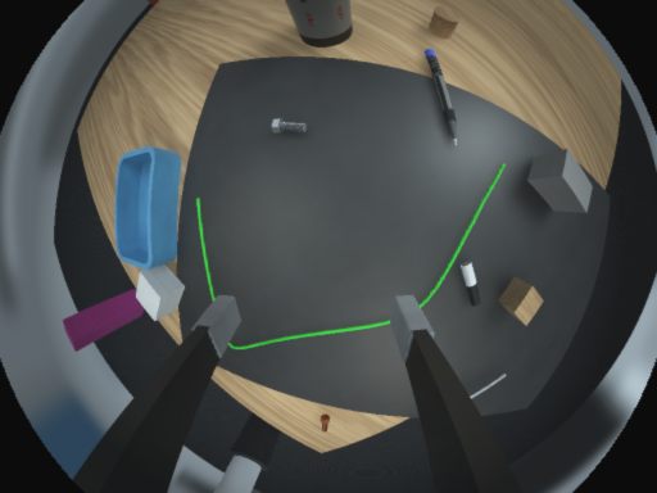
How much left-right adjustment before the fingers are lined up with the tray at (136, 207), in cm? 25.6 to the left
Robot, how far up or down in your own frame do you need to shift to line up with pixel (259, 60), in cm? 19.2 up
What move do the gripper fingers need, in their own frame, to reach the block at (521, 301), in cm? 18.3 to the right, 3.2 down and 3.5 forward
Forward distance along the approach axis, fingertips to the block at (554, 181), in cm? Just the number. 4.5
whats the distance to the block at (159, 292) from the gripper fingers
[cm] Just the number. 19.4
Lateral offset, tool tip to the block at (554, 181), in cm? 20.6 to the right
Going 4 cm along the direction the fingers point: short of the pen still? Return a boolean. true
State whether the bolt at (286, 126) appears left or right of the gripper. left
